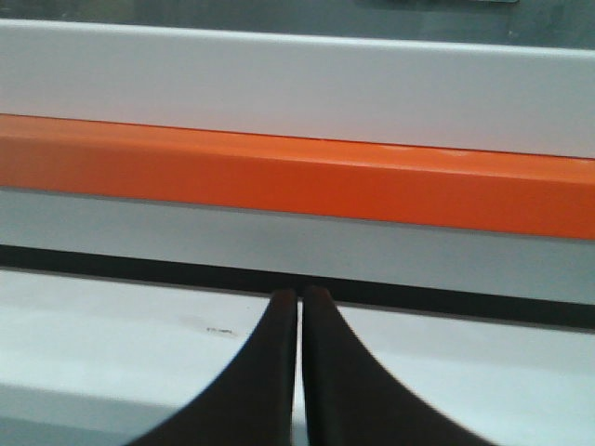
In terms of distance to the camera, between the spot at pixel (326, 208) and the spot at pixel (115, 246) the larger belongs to the spot at pixel (115, 246).
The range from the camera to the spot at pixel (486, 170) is 16.5 cm.
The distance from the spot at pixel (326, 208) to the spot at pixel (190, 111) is 6.9 cm.
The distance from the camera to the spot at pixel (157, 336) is 20.0 cm.
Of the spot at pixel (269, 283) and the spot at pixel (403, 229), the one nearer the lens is the spot at pixel (403, 229).
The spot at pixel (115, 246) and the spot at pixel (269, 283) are 7.3 cm apart.
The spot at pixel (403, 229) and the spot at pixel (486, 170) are 4.0 cm apart.
